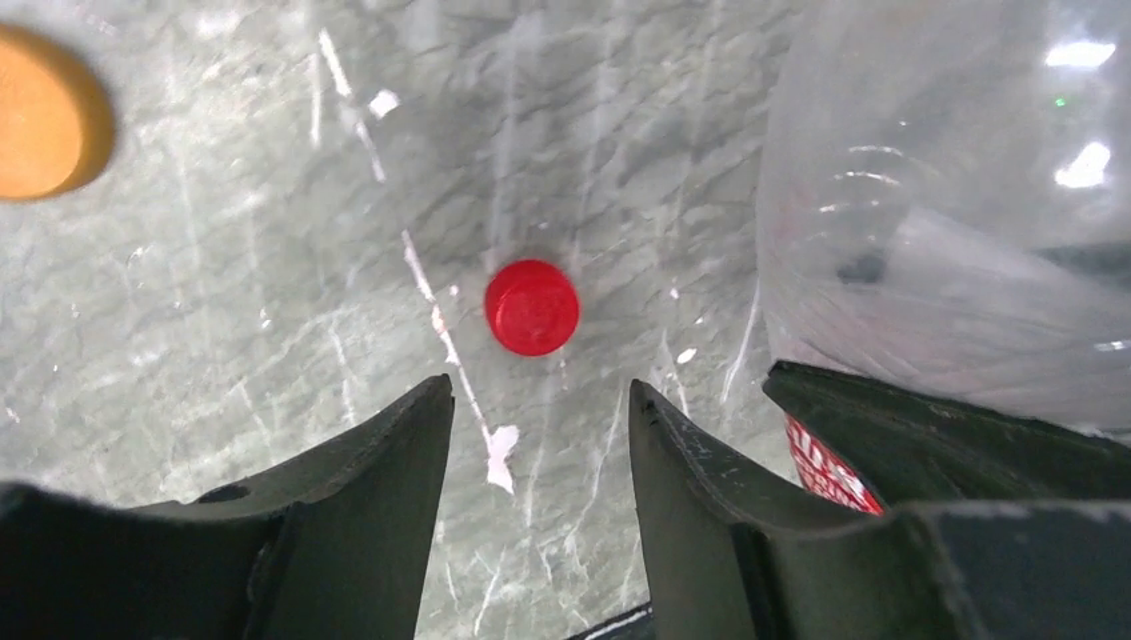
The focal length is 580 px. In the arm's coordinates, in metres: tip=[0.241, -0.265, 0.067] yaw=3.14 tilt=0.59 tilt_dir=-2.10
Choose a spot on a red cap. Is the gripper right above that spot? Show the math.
Red cap: at (531, 303)
Going straight down, the gripper lands at: (503, 328)
Offset right in the image ~ 0.009 m
Offset up in the image ~ 0.007 m
Image right, in the arm's axes = (cos(yaw), sin(yaw)) = (cos(3.14), sin(3.14)) = (-1.000, 0.002)
Image up, in the arm's axes = (-sin(yaw), cos(yaw)) = (-0.002, -1.000)
Move = offset right * image right + offset up * image up = 0.009 * (-1.000, 0.002) + 0.007 * (-0.002, -1.000) = (-0.009, -0.007) m
Goal = tip + move = (0.241, -0.265) + (-0.009, -0.007) = (0.232, -0.272) m
Distance to move = sqrt((-0.009)**2 + (-0.007)**2) = 0.011 m
Lined up (within 0.02 m)? 0.011 < 0.02, so yes
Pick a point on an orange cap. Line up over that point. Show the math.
Orange cap: at (56, 119)
Going straight down, the gripper lands at: (503, 328)
Offset right in the image ~ -0.105 m
Offset up in the image ~ 0.065 m
Image right, in the arm's axes = (cos(yaw), sin(yaw)) = (cos(3.14), sin(3.14)) = (-1.000, 0.002)
Image up, in the arm's axes = (-sin(yaw), cos(yaw)) = (-0.002, -1.000)
Move = offset right * image right + offset up * image up = -0.105 * (-1.000, 0.002) + 0.065 * (-0.002, -1.000) = (0.105, -0.065) m
Goal = tip + move = (0.241, -0.265) + (0.105, -0.065) = (0.346, -0.330) m
Distance to move = sqrt(0.105**2 + (-0.065)**2) = 0.123 m
Lined up before the move (within 0.02 m)? 0.123 >= 0.02, so no
